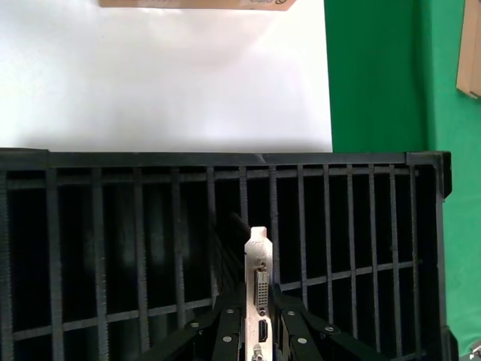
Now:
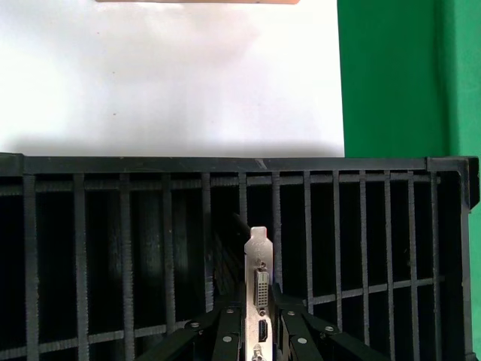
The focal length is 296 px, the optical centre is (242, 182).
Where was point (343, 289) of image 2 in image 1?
[333, 272]
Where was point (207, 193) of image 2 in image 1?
[212, 186]
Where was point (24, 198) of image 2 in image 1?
[47, 191]
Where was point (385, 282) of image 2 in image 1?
[370, 265]
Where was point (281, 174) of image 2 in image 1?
[277, 167]
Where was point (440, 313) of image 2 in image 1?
[419, 293]
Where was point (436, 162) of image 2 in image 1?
[414, 156]
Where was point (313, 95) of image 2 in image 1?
[303, 95]
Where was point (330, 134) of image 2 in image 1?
[319, 130]
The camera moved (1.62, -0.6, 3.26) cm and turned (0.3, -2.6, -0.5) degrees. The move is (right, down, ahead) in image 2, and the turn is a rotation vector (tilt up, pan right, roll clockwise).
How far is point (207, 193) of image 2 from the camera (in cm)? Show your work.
In image 1: (212, 186)
Lens distortion: small
Corrected for the turn = (212, 186) rotated by (-0.3, 2.6, 0.5) degrees = (225, 187)
Shift in x = 225 − 207 = 18 px
Pixels from centre = 225 − 242 = -17 px
Depth = (focal length × move right − pixels from centre × move ahead) ÷ shift = (296 × 1.62 − (-17) × 3.26) ÷ 18 = (479.52 − (-55.42)) ÷ 18 = 534.94 ÷ 18 = 29.7 cm
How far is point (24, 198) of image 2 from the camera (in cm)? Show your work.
In image 1: (47, 191)
Lens distortion: small
Corrected for the turn = (47, 191) rotated by (-0.3, 2.6, 0.5) degrees = (66, 191)
Shift in x = 66 − 24 = 42 px
Pixels from centre = 66 − 242 = -176 px
Depth = (focal length × move right − pixels from centre × move ahead) ÷ shift = (296 × 1.62 − (-176) × 3.26) ÷ 42 = (479.52 − (-573.76)) ÷ 42 = 1053.28 ÷ 42 = 25.1 cm
